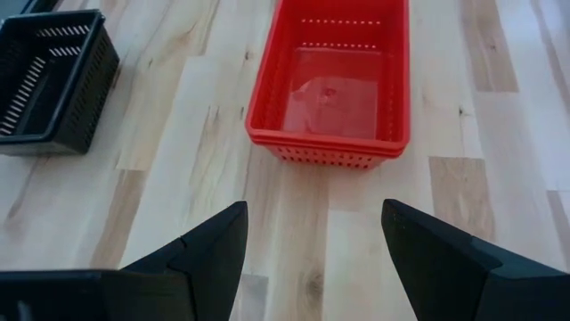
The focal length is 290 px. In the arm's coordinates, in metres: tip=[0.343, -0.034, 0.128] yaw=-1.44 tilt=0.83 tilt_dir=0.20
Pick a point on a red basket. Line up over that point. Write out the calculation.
Red basket: at (329, 111)
Spot straight below the gripper: (315, 266)
Offset right in the picture: about 0.022 m
Offset up in the picture: about 0.142 m
Picture right, in the arm's axes = (cos(yaw), sin(yaw)) = (cos(-1.44), sin(-1.44)) = (0.130, -0.991)
Picture up, in the arm's axes = (-sin(yaw), cos(yaw)) = (0.991, 0.130)
Move = offset right * picture right + offset up * picture up = 0.022 * (0.130, -0.991) + 0.142 * (0.991, 0.130) = (0.144, -0.003) m
New position = tip + move = (0.343, -0.034) + (0.144, -0.003) = (0.487, -0.037) m
Distance to move = sqrt(0.144^2 + (-0.003)^2) = 0.144 m
Lined up before the move (within 0.02 m)? 0.144 >= 0.02, so no
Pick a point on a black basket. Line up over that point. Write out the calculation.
Black basket: at (58, 53)
Spot straight below the gripper: (315, 266)
Offset right in the picture: about -0.293 m
Offset up in the picture: about 0.240 m
Picture right, in the arm's axes = (cos(yaw), sin(yaw)) = (cos(-1.44), sin(-1.44)) = (0.130, -0.991)
Picture up, in the arm's axes = (-sin(yaw), cos(yaw)) = (0.991, 0.130)
Move = offset right * picture right + offset up * picture up = -0.293 * (0.130, -0.991) + 0.240 * (0.991, 0.130) = (0.200, 0.322) m
New position = tip + move = (0.343, -0.034) + (0.200, 0.322) = (0.543, 0.288) m
Distance to move = sqrt(0.200^2 + 0.322^2) = 0.379 m
Lined up before the move (within 0.02 m)? 0.379 >= 0.02, so no
